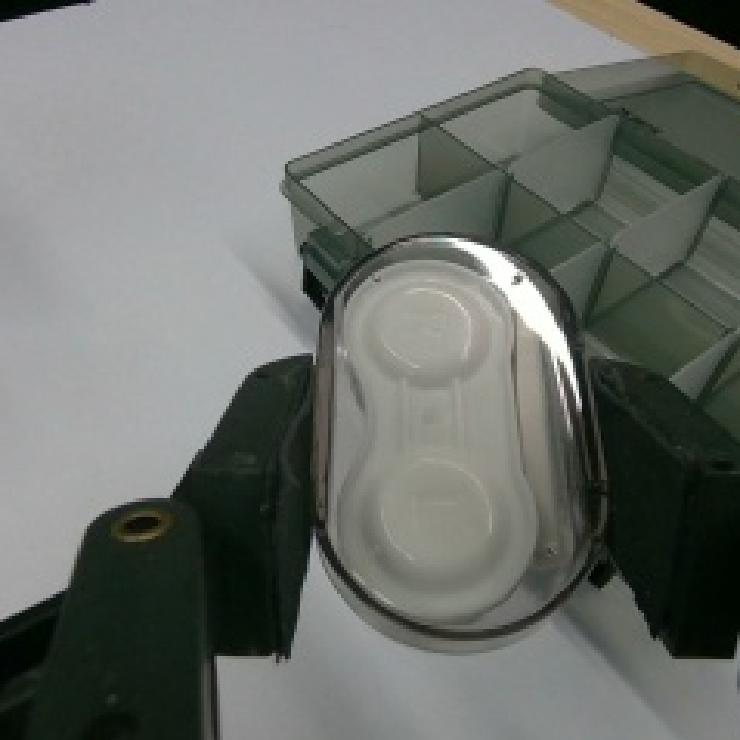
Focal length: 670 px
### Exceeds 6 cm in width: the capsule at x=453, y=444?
nope

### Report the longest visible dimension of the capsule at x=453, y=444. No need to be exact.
5 cm

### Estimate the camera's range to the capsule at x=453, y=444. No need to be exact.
8 cm

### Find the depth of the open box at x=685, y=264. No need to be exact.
27 cm

